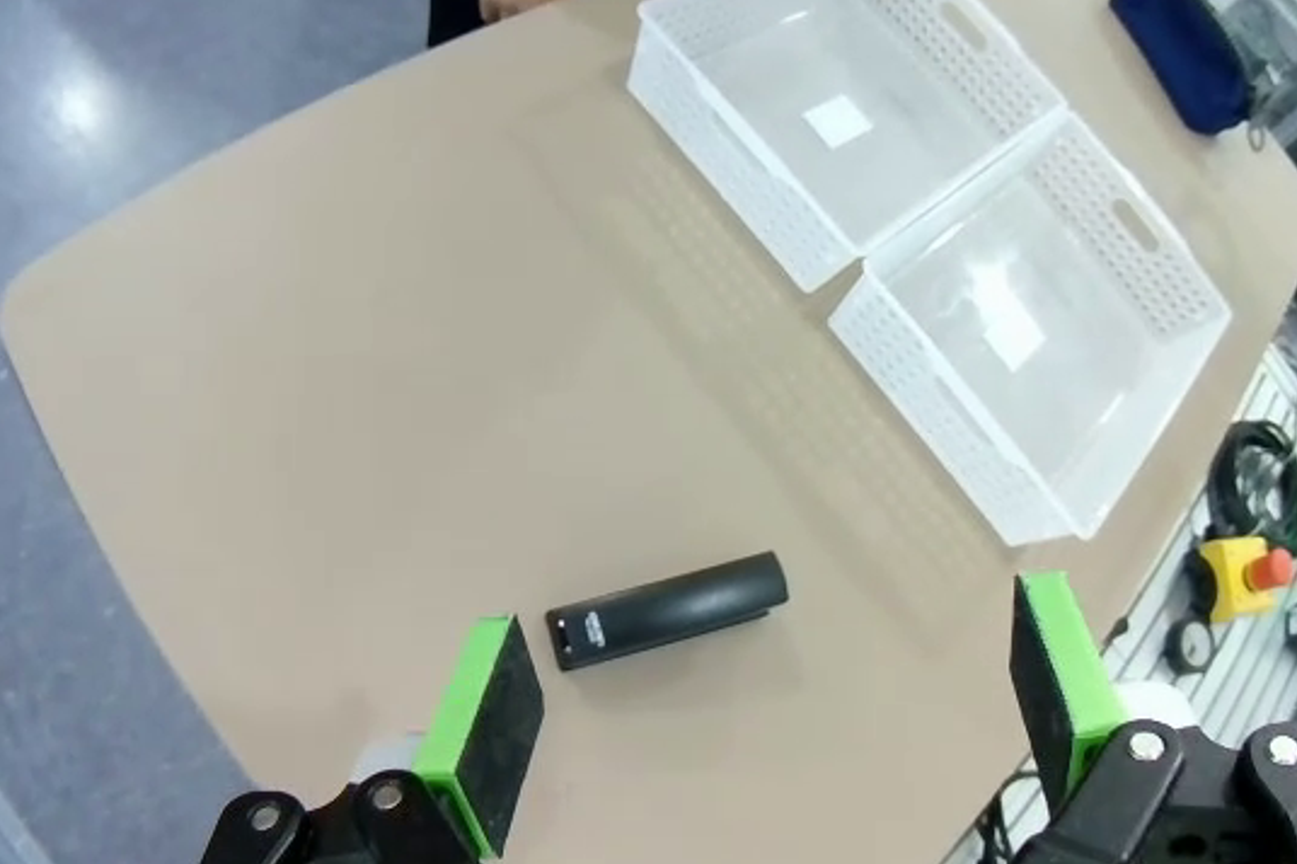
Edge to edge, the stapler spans 1.2 inches.
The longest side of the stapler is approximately 4.8 inches.
